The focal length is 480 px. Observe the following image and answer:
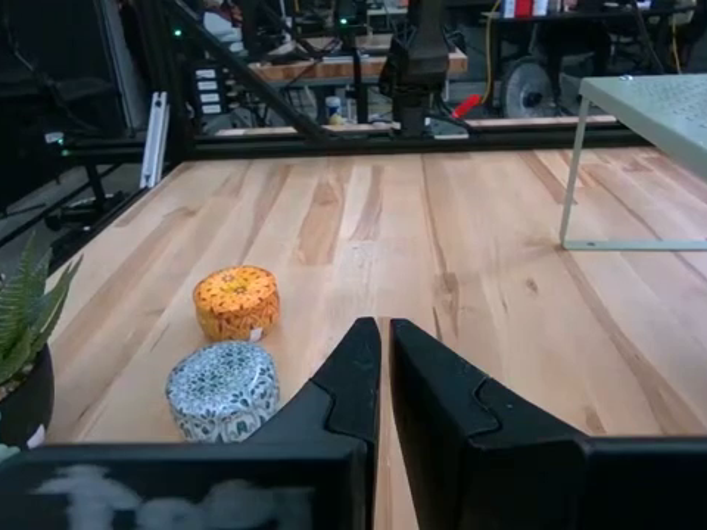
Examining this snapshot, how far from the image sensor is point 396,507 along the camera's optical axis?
23.9 centimetres

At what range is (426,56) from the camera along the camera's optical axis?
0.643 meters

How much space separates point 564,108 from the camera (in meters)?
3.048

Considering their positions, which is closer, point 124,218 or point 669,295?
point 669,295

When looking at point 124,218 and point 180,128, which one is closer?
point 124,218

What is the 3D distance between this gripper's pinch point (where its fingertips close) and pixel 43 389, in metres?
0.243

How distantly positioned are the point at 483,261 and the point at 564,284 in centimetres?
7.3

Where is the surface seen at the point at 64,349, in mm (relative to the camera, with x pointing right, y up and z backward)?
(-222, -65, -362)

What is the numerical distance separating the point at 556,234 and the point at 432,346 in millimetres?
434

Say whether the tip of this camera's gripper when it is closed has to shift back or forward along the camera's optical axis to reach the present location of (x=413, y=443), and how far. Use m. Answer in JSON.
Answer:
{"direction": "back", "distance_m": 0.022}

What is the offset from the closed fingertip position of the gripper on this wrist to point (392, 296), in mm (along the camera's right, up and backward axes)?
(23, -8, -292)

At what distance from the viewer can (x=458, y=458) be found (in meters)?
0.066

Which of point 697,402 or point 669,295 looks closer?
point 697,402

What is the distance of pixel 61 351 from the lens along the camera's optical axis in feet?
1.181

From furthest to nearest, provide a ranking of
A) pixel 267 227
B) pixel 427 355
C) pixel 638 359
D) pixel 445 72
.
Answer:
1. pixel 445 72
2. pixel 267 227
3. pixel 638 359
4. pixel 427 355

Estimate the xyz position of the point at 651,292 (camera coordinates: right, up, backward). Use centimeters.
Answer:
(24.0, -2.2, -38.5)

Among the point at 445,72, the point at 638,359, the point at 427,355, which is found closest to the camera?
the point at 427,355

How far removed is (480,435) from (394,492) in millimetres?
209

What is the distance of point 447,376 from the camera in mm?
78

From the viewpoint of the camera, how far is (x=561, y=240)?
457 mm

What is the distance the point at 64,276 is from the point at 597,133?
2.347ft

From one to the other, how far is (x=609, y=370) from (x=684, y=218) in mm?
276

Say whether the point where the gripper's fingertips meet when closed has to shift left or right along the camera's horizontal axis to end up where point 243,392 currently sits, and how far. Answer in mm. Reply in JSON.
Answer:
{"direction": "left", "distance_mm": 69}

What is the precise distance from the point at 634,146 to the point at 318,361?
611mm

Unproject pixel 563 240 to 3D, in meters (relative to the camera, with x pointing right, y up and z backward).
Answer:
(0.199, 0.023, -0.456)

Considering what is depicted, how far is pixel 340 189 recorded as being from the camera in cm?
62.1

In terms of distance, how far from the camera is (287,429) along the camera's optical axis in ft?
0.200
